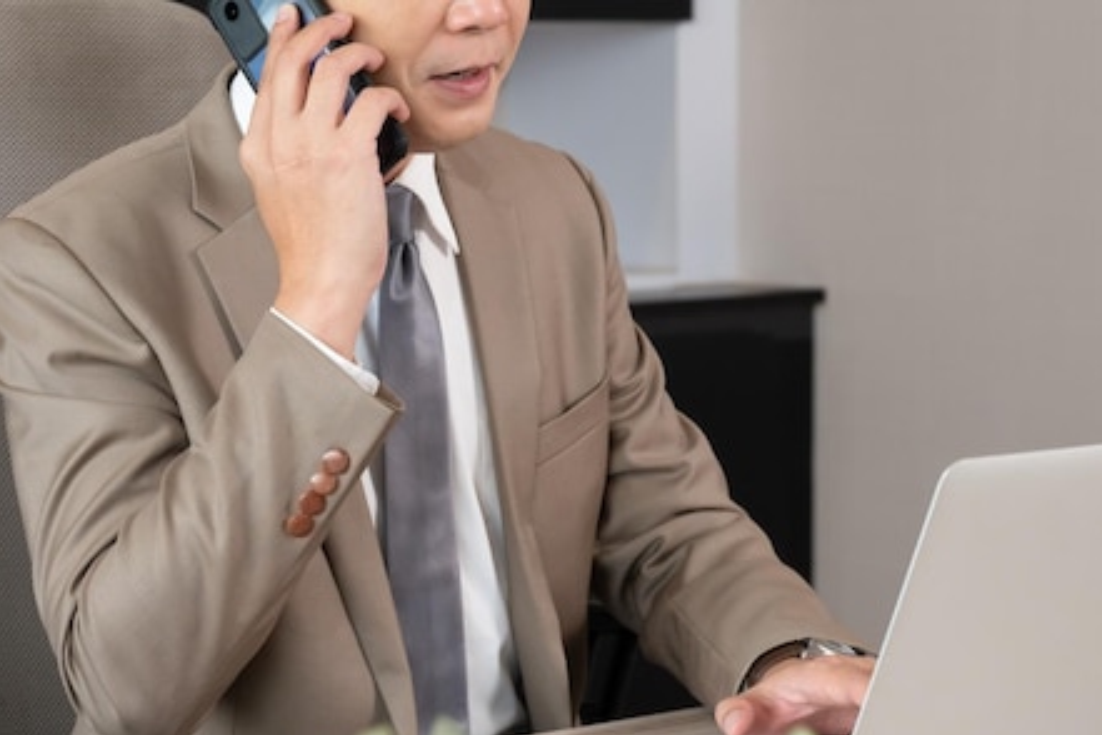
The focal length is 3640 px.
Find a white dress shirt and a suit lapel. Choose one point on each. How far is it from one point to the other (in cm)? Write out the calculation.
White dress shirt: at (466, 451), depth ≈ 278.5 cm
Suit lapel: at (238, 318), depth ≈ 266.4 cm
Gap across the image ≈ 18.8 cm
Depth gap = 278.5 - 266.4 = 12.1 cm
Straight-line distance = √(gap across the image² + depth gap²) = √(18.8² + 12.1²) = 22.4 cm
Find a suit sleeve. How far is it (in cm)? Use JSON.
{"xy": [156, 483], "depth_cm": 257.3}
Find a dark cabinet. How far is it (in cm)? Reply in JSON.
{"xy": [748, 436], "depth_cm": 480.7}
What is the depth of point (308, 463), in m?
2.50
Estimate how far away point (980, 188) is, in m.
4.52
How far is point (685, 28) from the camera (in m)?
4.86
